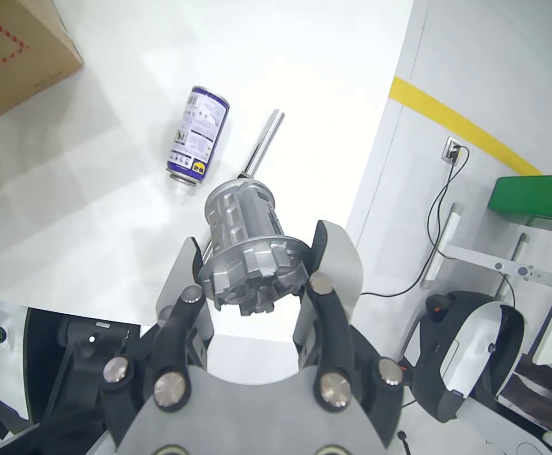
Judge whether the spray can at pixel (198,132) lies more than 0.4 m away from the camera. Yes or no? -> No.
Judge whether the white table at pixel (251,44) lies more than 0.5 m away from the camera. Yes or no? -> No.
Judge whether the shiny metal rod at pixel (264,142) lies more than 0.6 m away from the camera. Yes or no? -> No.
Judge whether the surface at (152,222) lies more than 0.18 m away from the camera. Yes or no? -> Yes.
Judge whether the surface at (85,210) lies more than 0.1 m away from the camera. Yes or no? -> Yes.
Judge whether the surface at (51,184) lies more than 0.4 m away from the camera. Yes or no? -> No.
